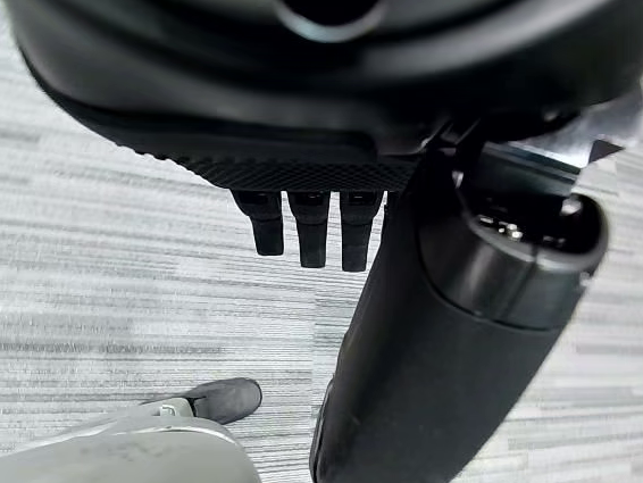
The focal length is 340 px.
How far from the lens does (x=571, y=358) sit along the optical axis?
2.522ft

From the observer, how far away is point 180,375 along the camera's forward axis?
1.802 ft

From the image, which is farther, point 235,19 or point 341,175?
point 341,175

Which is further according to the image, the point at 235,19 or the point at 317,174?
the point at 317,174

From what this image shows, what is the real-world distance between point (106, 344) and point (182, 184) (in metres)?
0.277

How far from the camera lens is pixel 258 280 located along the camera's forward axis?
604 millimetres

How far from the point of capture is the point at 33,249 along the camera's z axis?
0.539 metres

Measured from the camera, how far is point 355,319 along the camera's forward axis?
0.234 feet

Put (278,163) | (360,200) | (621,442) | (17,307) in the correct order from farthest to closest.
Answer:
(621,442) → (17,307) → (360,200) → (278,163)

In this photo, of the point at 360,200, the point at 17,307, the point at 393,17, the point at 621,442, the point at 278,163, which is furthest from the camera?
the point at 621,442

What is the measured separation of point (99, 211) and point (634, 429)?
1275 mm

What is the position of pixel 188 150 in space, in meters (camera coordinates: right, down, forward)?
(-0.025, -0.017, 0.068)

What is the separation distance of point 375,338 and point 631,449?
1.162 meters

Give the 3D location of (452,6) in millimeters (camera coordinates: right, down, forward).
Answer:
(17, -30, 44)

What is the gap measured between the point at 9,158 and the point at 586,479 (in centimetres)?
127.5

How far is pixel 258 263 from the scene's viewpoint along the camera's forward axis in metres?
0.609

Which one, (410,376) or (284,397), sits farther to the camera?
(284,397)

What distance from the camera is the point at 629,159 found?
996 mm

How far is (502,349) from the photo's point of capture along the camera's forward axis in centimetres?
5.1

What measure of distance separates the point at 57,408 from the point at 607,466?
44.24 inches

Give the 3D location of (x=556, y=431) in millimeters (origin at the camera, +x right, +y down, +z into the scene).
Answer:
(522, 423, 717)

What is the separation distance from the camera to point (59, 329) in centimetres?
52.8

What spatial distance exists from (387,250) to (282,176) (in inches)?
1.31
